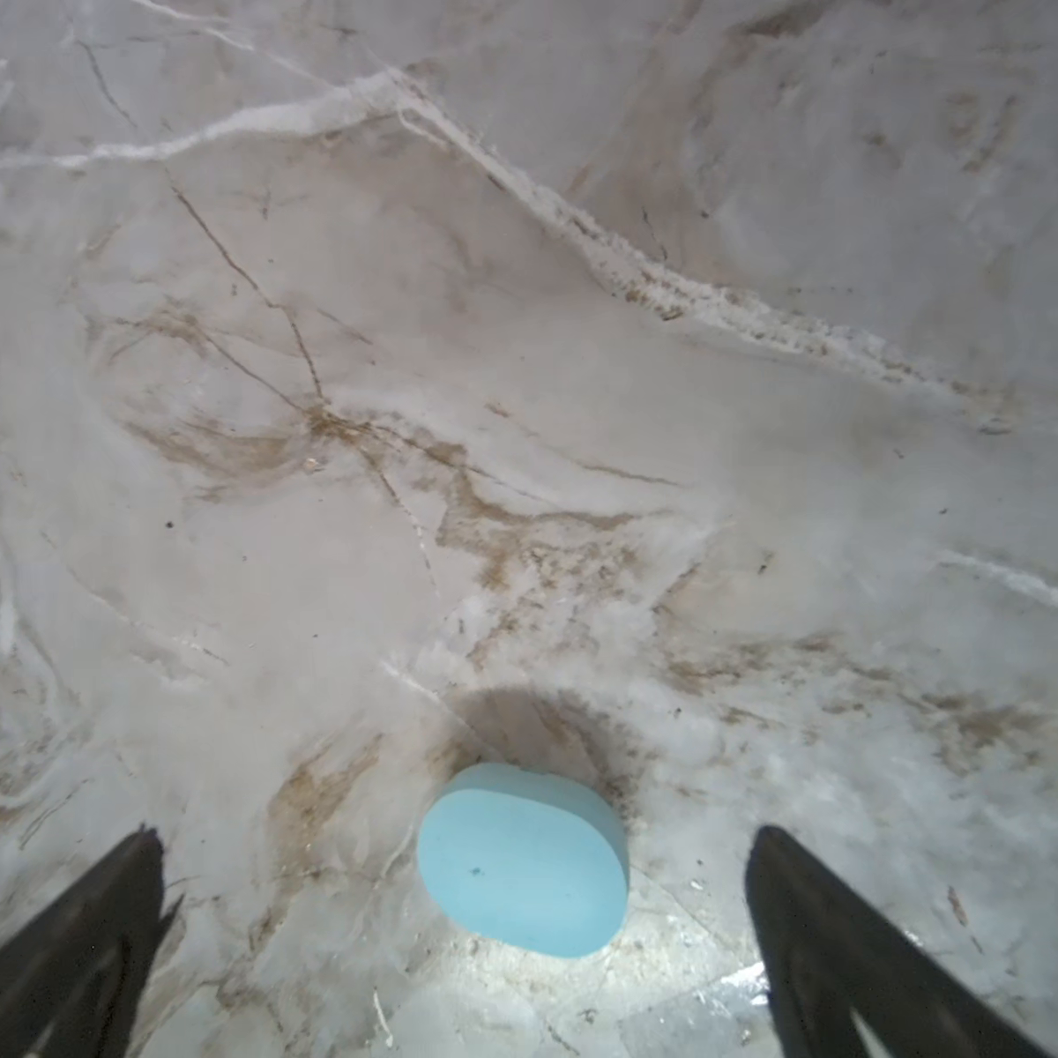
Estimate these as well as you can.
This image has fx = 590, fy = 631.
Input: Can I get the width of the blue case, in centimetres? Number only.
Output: 5.9
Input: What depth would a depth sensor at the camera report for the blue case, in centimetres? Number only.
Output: 16.3
